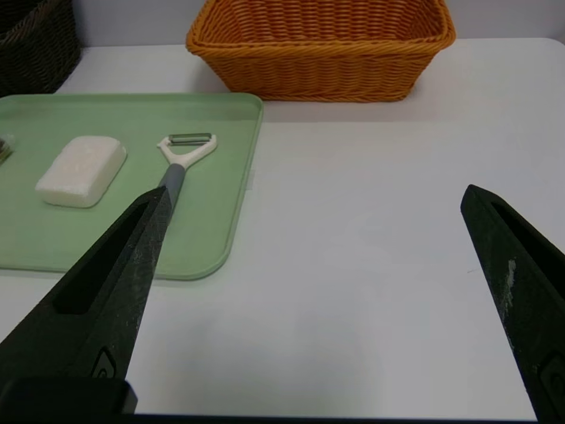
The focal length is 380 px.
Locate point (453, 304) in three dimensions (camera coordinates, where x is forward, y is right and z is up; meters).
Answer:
(0.287, 0.129, -0.070)

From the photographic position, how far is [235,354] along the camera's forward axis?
27.6cm

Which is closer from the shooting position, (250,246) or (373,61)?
(250,246)

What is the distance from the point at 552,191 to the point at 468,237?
102mm

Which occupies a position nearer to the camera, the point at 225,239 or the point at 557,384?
the point at 557,384

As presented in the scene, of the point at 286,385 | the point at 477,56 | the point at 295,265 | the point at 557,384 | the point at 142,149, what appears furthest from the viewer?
the point at 477,56

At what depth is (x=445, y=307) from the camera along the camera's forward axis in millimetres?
287

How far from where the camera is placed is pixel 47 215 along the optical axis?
37.8 cm

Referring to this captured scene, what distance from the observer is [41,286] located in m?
0.326

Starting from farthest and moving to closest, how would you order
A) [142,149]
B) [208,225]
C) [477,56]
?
[477,56] > [142,149] > [208,225]

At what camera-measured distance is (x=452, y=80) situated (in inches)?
18.94

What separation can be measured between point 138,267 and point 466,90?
18.92 inches

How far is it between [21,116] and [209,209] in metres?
0.326

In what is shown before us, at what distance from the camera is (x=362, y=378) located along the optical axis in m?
0.258

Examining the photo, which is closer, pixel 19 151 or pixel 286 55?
pixel 286 55

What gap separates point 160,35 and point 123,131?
241 mm

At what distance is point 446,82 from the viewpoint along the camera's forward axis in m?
0.478

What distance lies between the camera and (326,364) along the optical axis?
0.267 m

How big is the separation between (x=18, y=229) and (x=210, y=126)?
224 mm

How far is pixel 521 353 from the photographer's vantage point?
85 mm

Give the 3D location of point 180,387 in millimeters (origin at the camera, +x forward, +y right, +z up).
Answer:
(264, -71, -122)

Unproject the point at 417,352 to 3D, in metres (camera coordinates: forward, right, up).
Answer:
(0.267, 0.095, -0.099)

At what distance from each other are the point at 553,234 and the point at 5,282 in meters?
0.475
